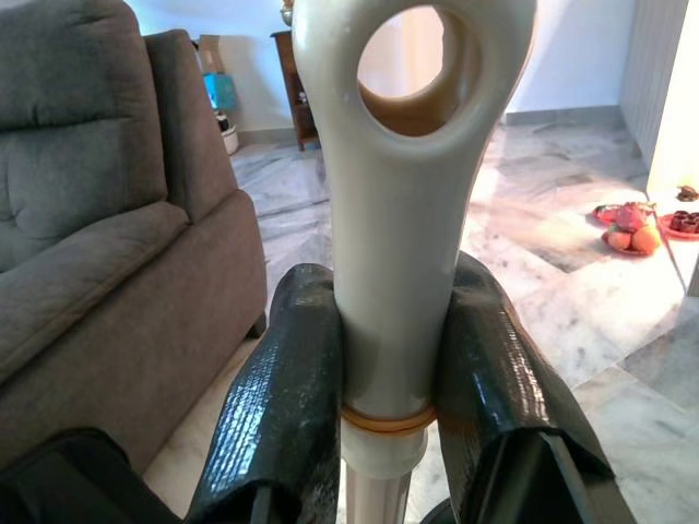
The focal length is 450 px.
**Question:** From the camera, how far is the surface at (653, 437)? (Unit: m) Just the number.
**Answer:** 0.923

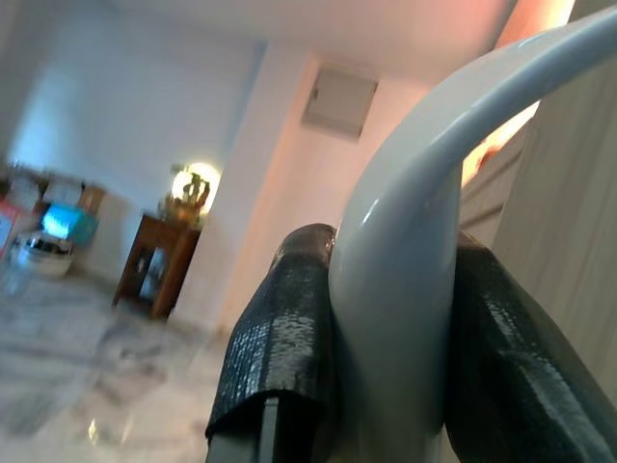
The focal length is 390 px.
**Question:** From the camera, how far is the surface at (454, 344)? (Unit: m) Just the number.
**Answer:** 0.063

